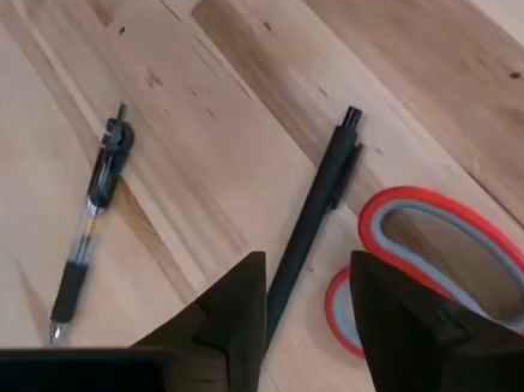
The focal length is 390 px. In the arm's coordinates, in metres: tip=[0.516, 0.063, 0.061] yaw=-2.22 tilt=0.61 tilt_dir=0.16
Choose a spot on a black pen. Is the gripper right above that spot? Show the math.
Black pen: pixel (323, 206)
Spot straight below the gripper: (366, 252)
Gap right in the picture ≈ -0.017 m
Gap up in the picture ≈ 0.020 m
Picture right, in the arm's axes = (cos(yaw), sin(yaw)) = (cos(-2.22), sin(-2.22)) = (-0.605, -0.797)
Picture up, in the arm's axes = (-sin(yaw), cos(yaw)) = (0.797, -0.605)
Move = gap right × picture right + gap up × picture up = -0.017 × (-0.605, -0.797) + 0.020 × (0.797, -0.605) = (0.026, 0.001) m
Goal = tip + move = (0.516, 0.063) + (0.026, 0.001) = (0.542, 0.064) m
Distance to move = √(0.026² + 0.001²) = 0.026 m
Lined up (within 0.02 m)? 0.026 ≥ 0.02, so no
